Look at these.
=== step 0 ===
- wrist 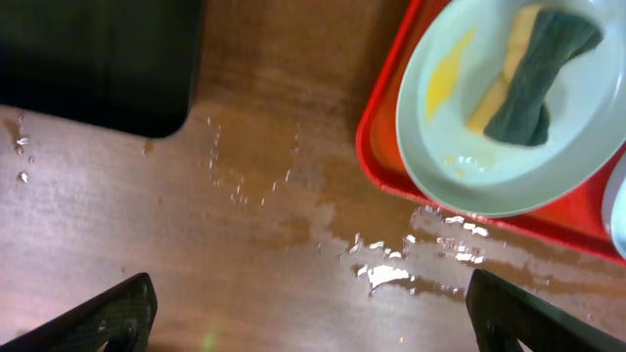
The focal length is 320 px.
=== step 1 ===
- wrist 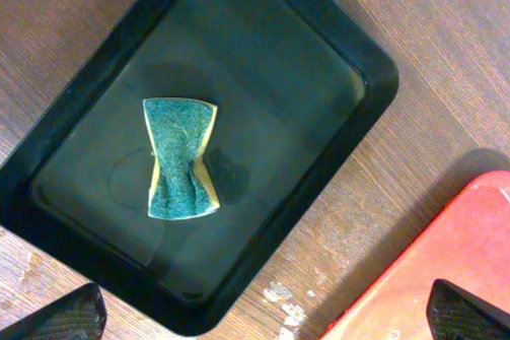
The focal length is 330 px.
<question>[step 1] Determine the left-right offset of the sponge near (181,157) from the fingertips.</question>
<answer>Approximately 6.5 cm to the left.</answer>
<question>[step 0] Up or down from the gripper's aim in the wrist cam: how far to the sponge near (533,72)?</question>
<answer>The sponge near (533,72) is 4.3 cm up.</answer>
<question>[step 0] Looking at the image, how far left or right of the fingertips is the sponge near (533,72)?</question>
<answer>About 14.1 cm to the right.</answer>
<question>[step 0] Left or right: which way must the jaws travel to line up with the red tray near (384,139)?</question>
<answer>It's right for the red tray near (384,139).</answer>
